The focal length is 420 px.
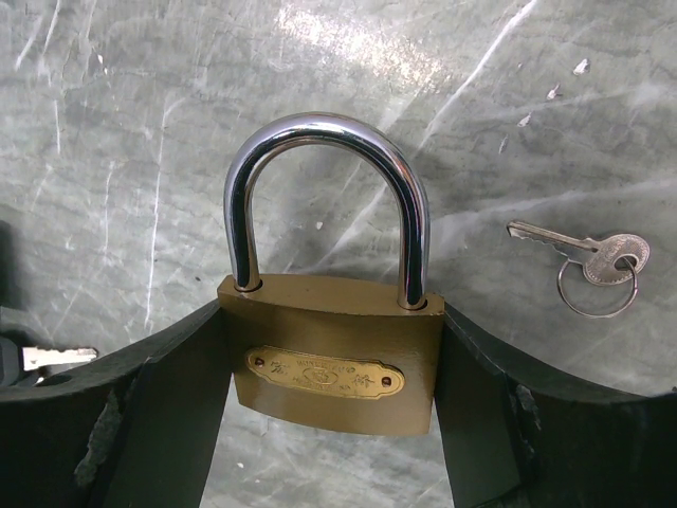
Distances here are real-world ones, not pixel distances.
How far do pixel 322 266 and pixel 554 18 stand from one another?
10.6 centimetres

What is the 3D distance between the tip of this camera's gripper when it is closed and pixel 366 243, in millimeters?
25

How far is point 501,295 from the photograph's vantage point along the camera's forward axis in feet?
0.472

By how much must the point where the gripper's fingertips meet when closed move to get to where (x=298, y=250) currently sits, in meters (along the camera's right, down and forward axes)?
(-0.012, -0.019, 0.007)

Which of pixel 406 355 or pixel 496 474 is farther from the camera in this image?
pixel 406 355

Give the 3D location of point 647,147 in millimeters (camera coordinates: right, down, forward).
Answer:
(89, -31, 121)

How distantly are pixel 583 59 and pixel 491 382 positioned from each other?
98mm

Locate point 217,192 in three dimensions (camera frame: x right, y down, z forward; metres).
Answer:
(-0.049, -0.022, 0.157)

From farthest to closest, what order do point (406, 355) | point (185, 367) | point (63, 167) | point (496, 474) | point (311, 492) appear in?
point (311, 492)
point (63, 167)
point (406, 355)
point (185, 367)
point (496, 474)

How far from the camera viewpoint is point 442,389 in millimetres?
110

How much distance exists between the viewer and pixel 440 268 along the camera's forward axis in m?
0.146

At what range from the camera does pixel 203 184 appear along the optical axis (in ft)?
0.516

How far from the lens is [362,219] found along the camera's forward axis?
0.147 meters

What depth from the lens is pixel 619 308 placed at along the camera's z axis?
0.136 meters

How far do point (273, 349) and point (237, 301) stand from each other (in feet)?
0.059

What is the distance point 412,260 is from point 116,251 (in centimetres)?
13.3

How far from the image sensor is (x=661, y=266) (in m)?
0.129

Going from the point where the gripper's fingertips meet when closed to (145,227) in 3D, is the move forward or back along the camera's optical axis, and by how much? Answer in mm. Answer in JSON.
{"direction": "forward", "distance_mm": 20}

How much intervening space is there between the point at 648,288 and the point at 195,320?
0.140 metres

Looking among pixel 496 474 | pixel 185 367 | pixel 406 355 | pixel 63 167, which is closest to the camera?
pixel 496 474

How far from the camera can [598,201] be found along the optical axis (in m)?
0.128

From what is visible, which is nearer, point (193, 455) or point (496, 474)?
point (496, 474)

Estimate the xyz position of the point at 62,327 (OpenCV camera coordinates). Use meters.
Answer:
(-0.135, 0.036, 0.196)

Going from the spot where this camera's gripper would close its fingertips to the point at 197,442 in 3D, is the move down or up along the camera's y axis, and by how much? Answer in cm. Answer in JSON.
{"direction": "down", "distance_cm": 2.9}

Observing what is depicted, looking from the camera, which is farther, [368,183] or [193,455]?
[368,183]

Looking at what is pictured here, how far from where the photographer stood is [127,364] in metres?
0.083

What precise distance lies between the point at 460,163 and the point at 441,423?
7.9 cm
